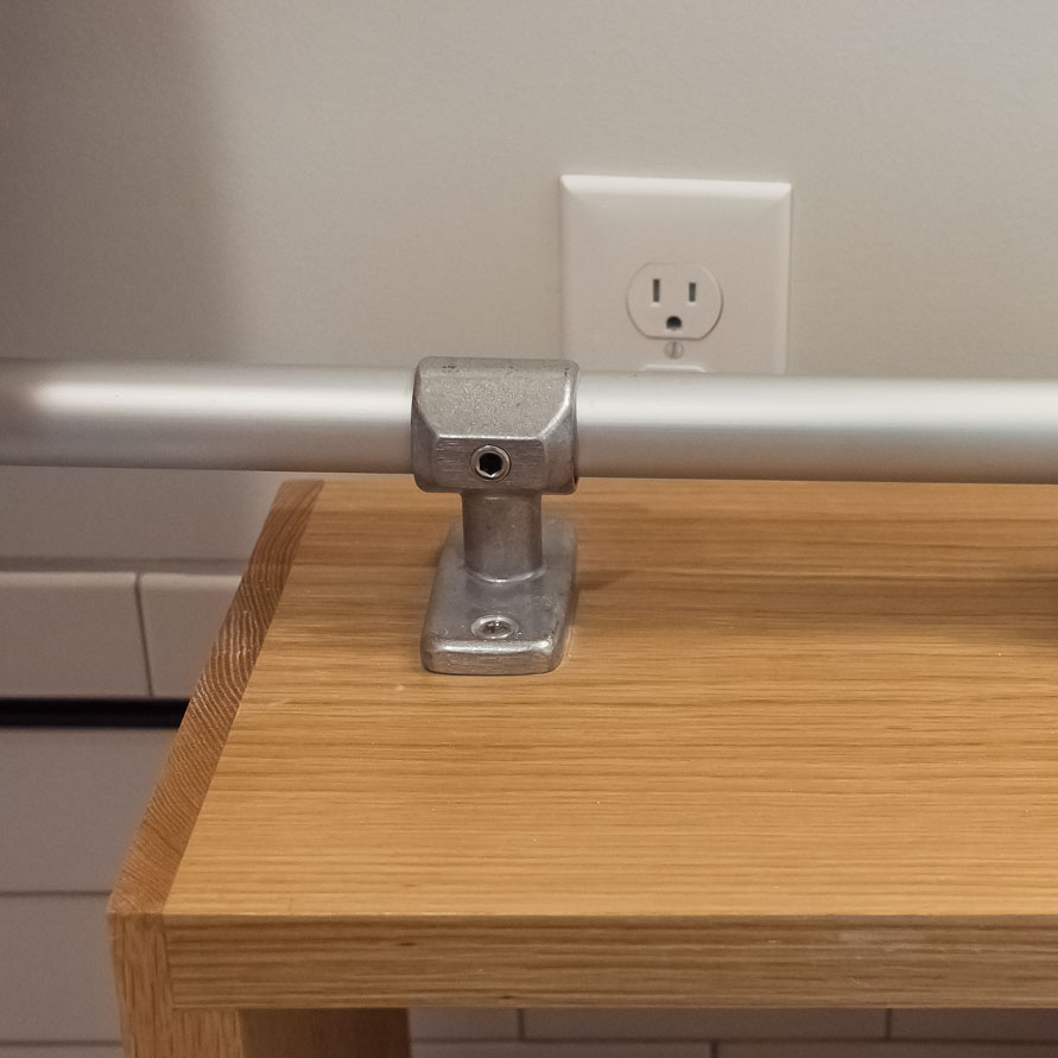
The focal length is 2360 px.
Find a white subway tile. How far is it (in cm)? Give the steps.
Location: (703, 1025)
Edges: (526, 1025), (885, 1022)
Size in the image = √((885 - 526)² + (1025 - 1022)²) = 359 px
True size ≈ 14.4 cm
Distance = focal length · true size / size in the image = 2360 · 14.4 / 359 = 94.7 cm
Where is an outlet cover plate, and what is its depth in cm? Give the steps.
Location: (675, 238)
Edges: (562, 255), (787, 282)
Size in the image = √((787 - 562)² + (282 - 255)²) = 227 px
True size ≈ 7.6 cm
Distance = focal length · true size / size in the image = 2360 · 7.6 / 227 = 79.0 cm
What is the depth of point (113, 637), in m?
0.868
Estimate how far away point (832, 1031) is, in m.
0.948
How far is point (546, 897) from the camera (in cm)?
60.1
